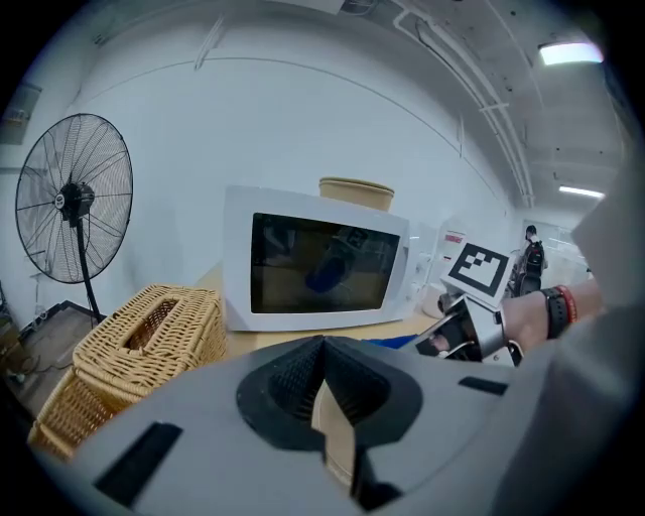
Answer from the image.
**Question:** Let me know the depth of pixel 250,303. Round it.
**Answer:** The z-distance from the camera to pixel 250,303 is 24 centimetres.

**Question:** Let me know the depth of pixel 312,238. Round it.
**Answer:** The z-distance from the camera to pixel 312,238 is 24 centimetres.

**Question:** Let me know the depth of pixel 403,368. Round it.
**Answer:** The z-distance from the camera to pixel 403,368 is 6 centimetres.

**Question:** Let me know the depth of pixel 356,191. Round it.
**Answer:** The z-distance from the camera to pixel 356,191 is 29 centimetres.

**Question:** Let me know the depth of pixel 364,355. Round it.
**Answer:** The z-distance from the camera to pixel 364,355 is 7 centimetres.

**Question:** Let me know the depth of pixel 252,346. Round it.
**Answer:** The z-distance from the camera to pixel 252,346 is 23 centimetres.

